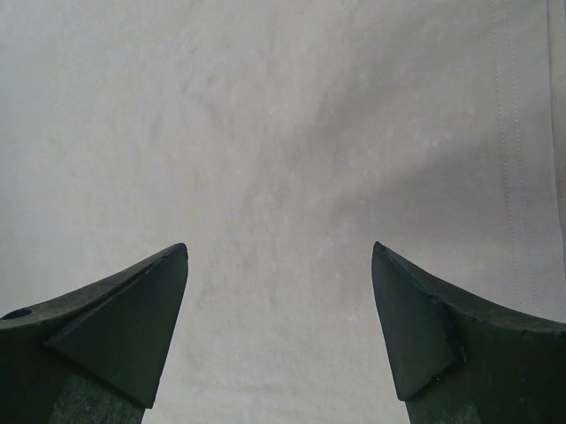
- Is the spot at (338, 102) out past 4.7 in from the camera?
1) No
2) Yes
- 2) Yes
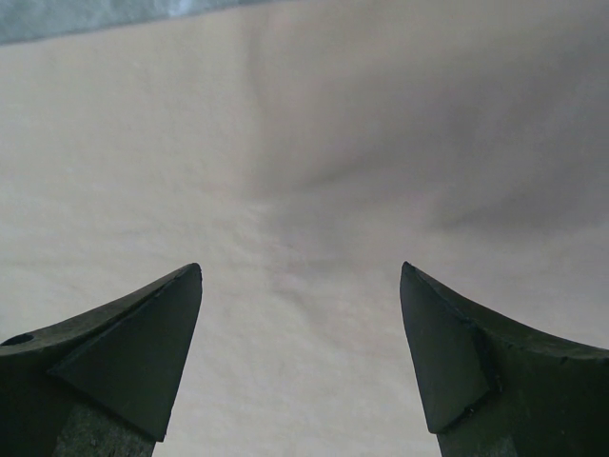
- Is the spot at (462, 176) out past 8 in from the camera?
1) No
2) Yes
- 1) No
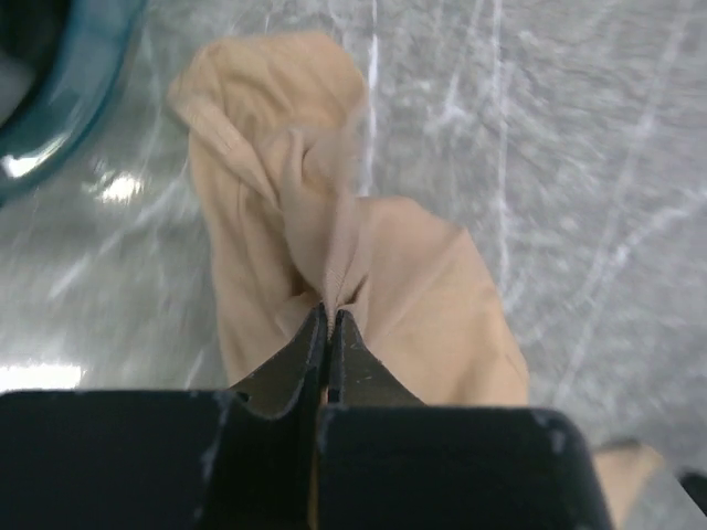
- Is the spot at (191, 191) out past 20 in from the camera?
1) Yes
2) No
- 2) No
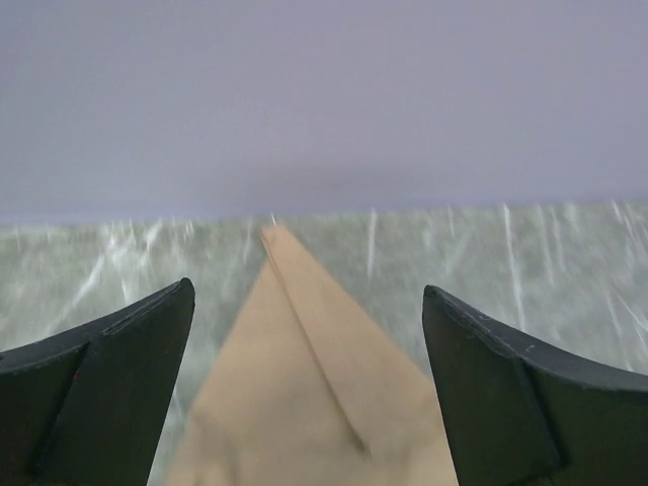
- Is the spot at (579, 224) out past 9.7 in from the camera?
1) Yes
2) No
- 1) Yes
